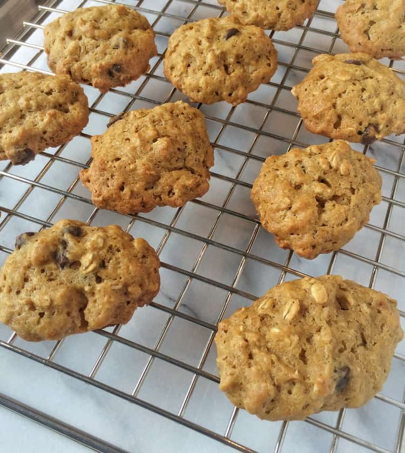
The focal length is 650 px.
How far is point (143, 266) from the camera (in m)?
0.287
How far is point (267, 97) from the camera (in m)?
0.372
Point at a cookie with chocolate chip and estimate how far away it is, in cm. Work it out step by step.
Location: (150, 160)
Endpoints: (88, 188), (207, 133)
Apparent size = √((207 - 88)² + (188 - 133)²) = 131 px
Physical size ≈ 6.2 cm
Depth = focal length · physical size / apparent size = 650 · 6.2 / 131 = 30.8 cm
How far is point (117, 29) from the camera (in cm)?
35.0
